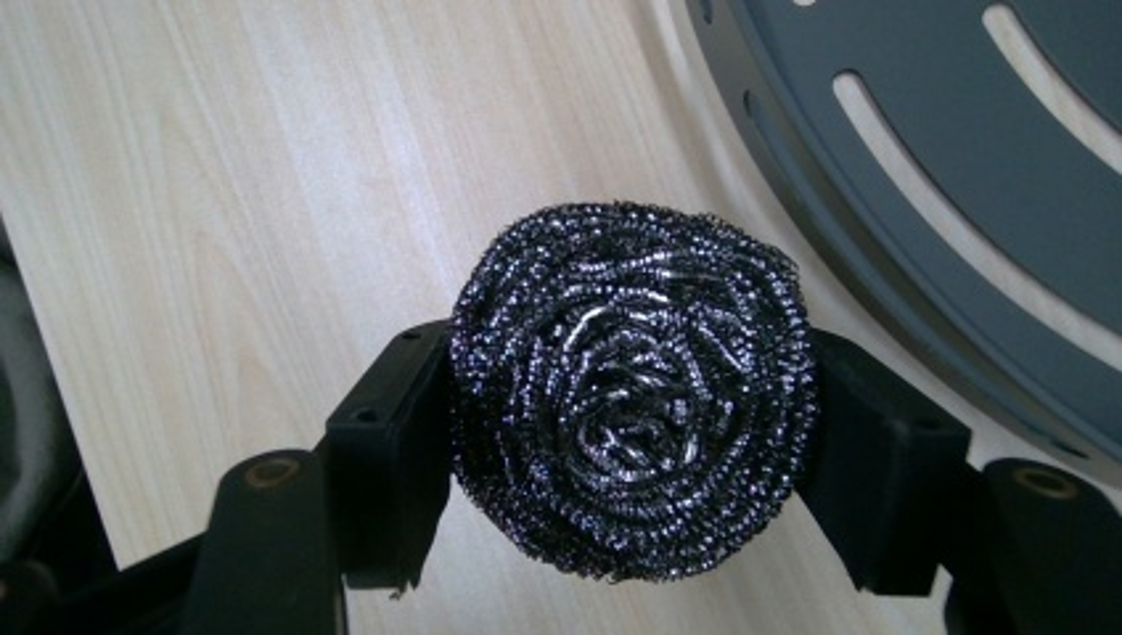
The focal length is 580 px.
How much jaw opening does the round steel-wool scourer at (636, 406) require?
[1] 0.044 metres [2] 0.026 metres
[1] 0.044 metres

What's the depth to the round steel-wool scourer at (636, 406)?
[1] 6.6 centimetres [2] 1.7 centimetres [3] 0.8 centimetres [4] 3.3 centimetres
[1] 6.6 centimetres

